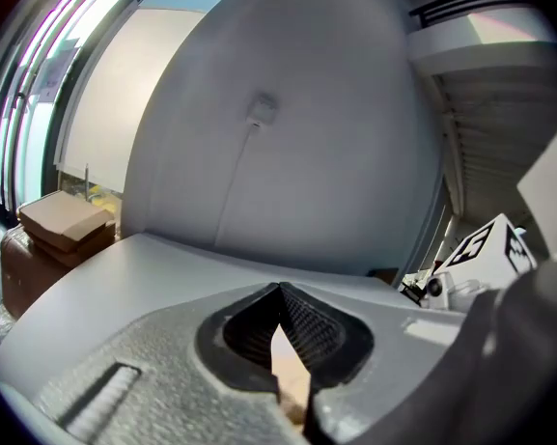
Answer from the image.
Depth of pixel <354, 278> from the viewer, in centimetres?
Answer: 65.9
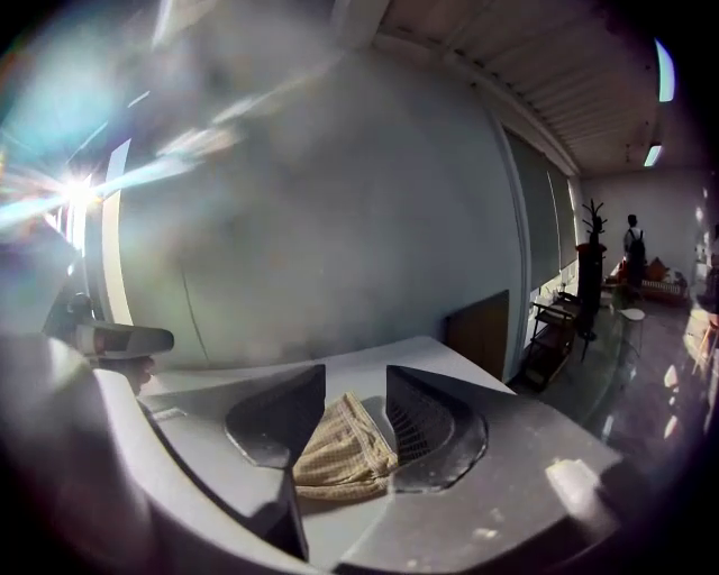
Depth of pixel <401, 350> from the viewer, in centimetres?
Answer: 50.6
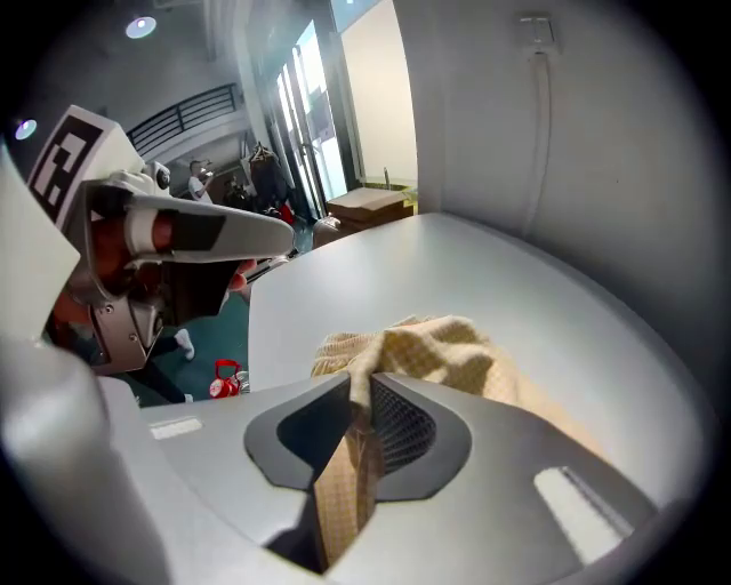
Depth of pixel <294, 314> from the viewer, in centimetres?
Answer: 26.2
